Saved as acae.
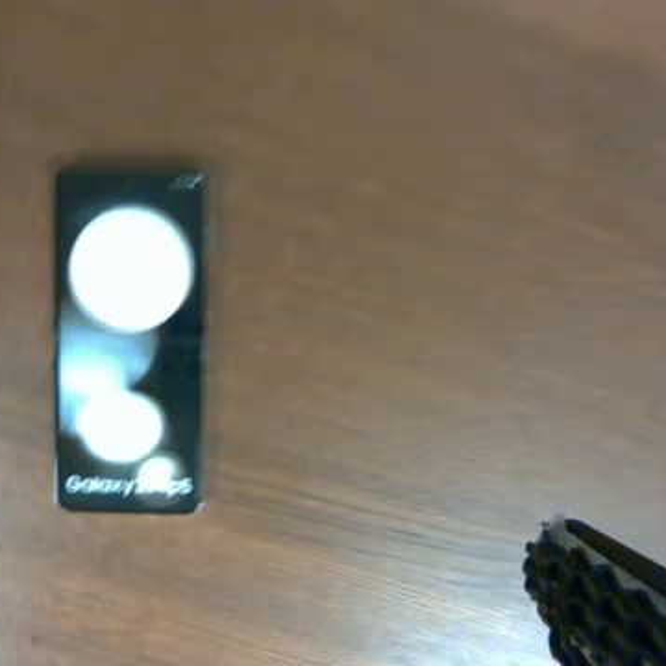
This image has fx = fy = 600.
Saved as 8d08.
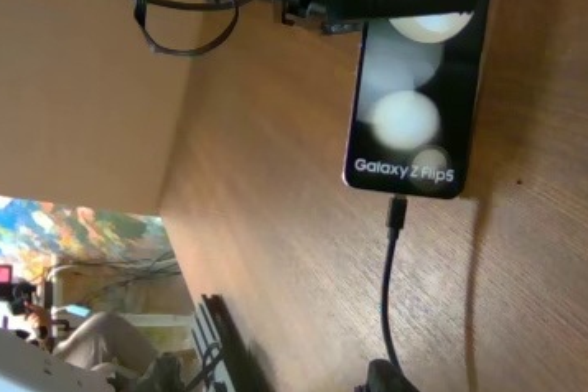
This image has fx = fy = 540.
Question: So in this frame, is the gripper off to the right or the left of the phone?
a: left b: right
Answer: a

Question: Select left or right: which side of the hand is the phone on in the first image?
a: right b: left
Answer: b

